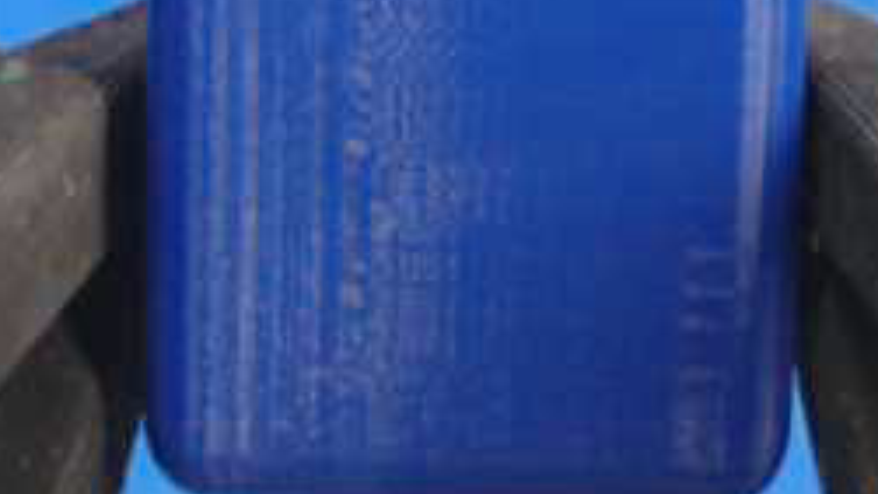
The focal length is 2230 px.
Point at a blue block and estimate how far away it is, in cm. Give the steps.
Position in the image: (473, 148)
Opposite edges: (153, 148), (800, 164)
Size in the image = sqrt((800 - 153)^2 + (164 - 148)^2) = 647 px
Real size ≈ 3.7 cm
Depth = focal length * real size / size in the image = 2230 * 3.7 / 647 = 12.8 cm
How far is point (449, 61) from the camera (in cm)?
12.5
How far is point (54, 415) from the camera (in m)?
0.13
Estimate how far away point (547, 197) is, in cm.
12.5
